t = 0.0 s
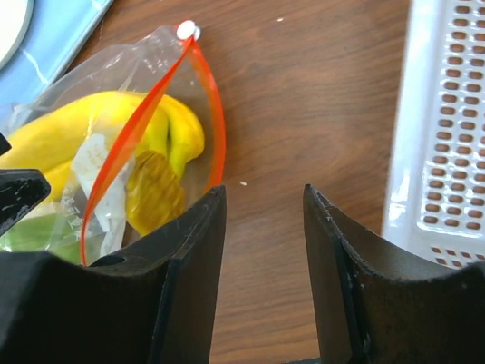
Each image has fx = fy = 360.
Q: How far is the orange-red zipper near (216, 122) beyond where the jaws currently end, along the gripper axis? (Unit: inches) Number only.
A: 5.0
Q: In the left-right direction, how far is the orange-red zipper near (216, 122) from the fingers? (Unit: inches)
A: 1.6 left
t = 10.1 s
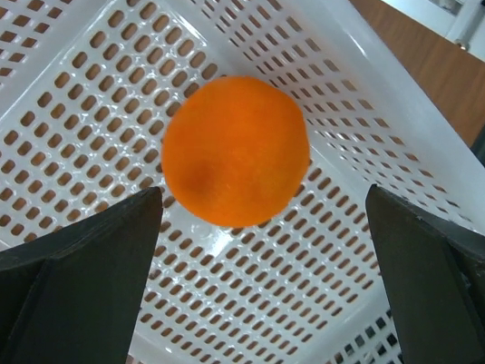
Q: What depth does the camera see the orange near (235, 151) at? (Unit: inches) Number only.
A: 6.4
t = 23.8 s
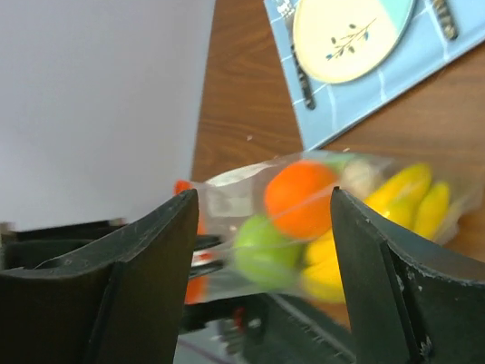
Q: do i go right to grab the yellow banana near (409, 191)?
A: Yes.
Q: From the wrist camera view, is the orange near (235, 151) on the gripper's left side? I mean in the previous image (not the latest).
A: Yes.
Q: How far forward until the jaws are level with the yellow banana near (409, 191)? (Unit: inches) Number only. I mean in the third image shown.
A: 3.8
